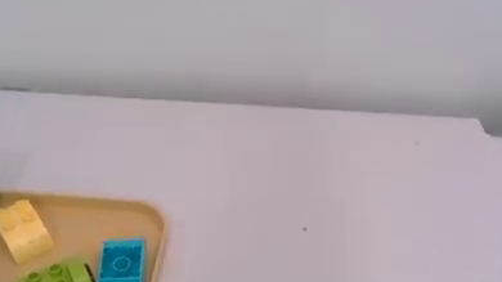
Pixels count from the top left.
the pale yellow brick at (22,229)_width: 3 centimeters.
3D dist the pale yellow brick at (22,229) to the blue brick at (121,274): 10 centimeters.
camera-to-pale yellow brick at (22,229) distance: 40 centimeters.
